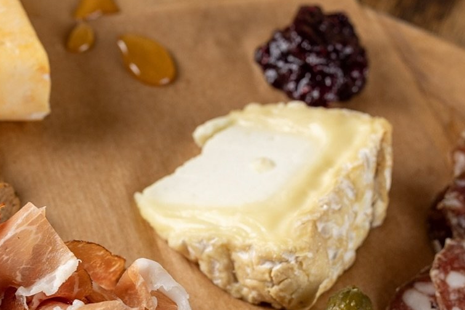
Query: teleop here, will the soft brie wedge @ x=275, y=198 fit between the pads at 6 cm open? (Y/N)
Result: Y
